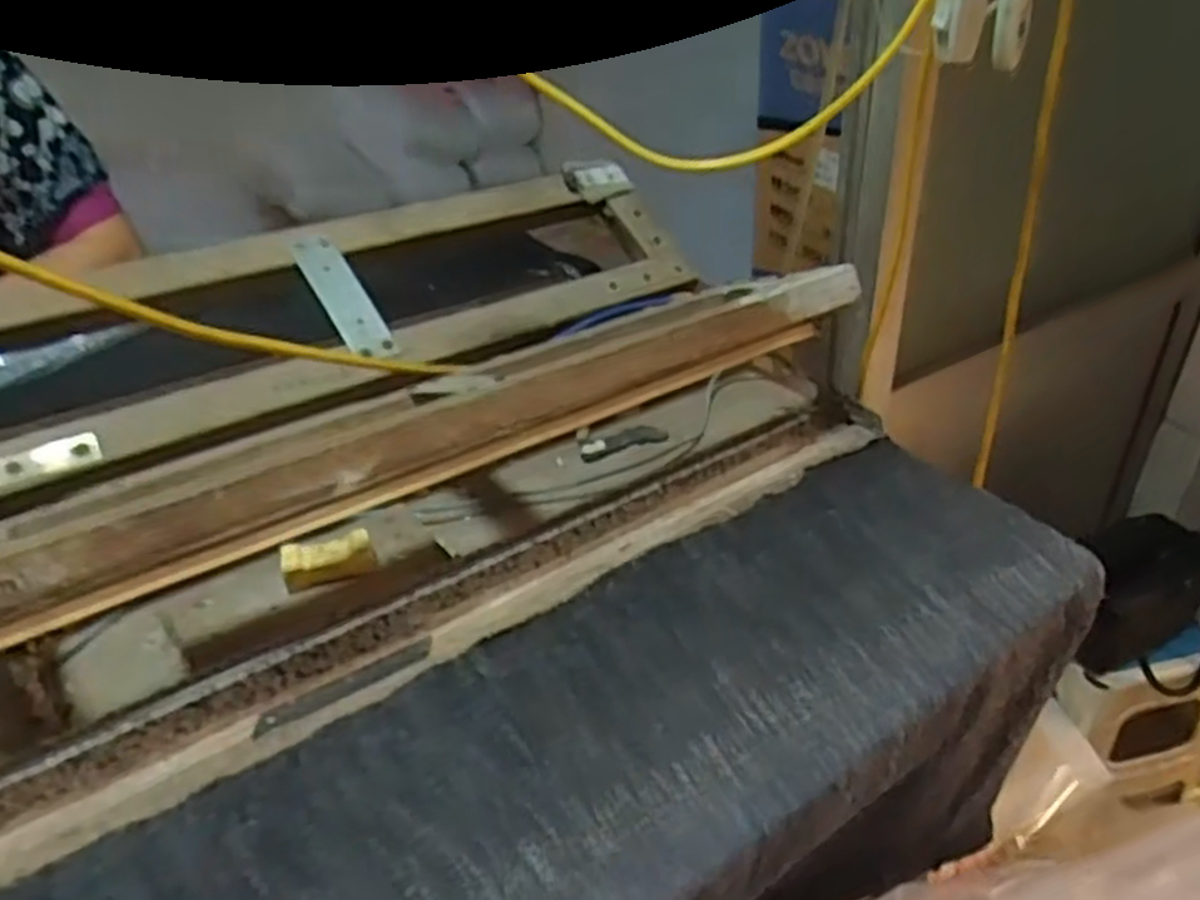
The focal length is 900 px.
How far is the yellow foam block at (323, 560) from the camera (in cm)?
53.0
